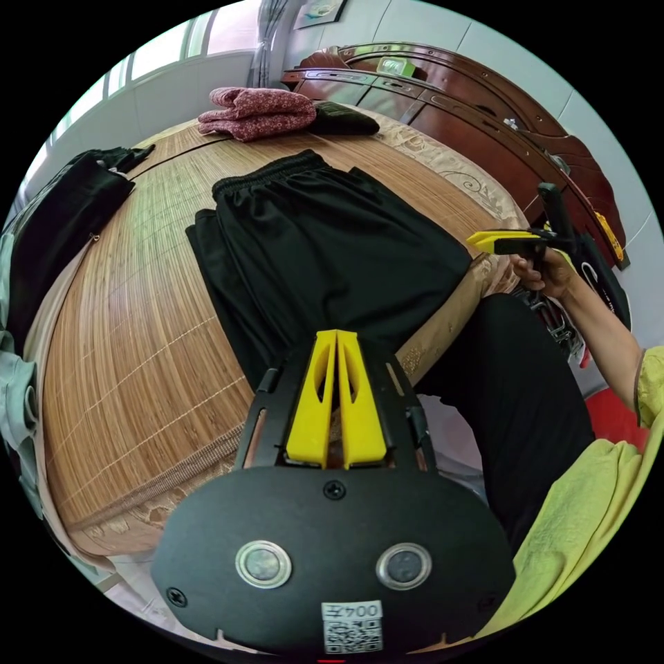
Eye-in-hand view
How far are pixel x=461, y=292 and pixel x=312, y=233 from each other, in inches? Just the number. 11.3
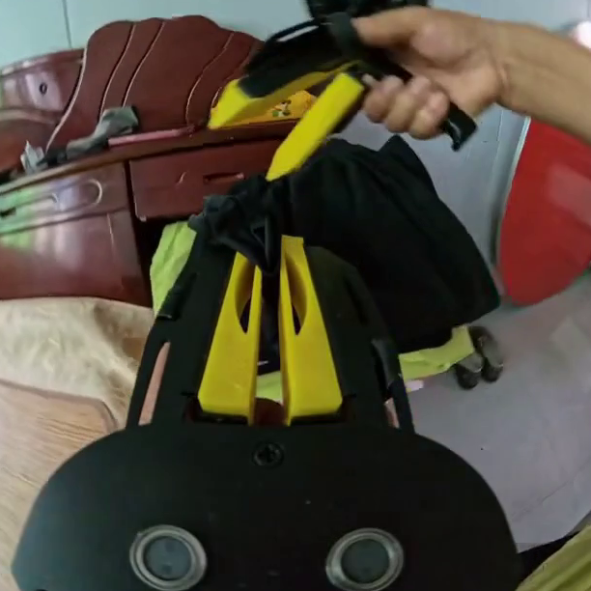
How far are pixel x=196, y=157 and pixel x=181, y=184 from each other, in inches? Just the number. 2.6
